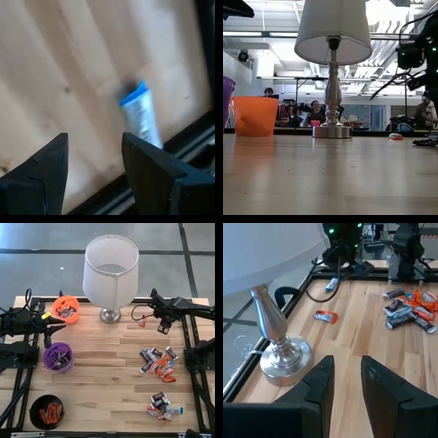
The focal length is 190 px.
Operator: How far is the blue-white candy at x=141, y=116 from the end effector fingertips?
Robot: ~3.9 inches
